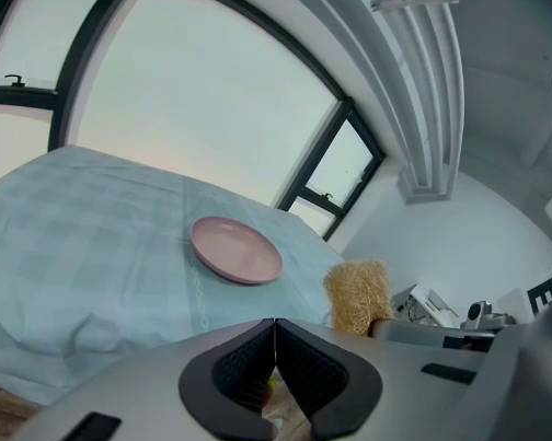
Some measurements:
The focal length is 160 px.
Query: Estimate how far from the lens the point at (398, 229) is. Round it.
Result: 195 centimetres
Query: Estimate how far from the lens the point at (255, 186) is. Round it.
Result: 126 centimetres
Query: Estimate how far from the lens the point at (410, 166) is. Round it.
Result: 158 centimetres
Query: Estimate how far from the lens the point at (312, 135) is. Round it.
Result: 122 centimetres
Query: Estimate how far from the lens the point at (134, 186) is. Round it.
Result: 42 centimetres
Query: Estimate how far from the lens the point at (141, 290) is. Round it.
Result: 20 centimetres
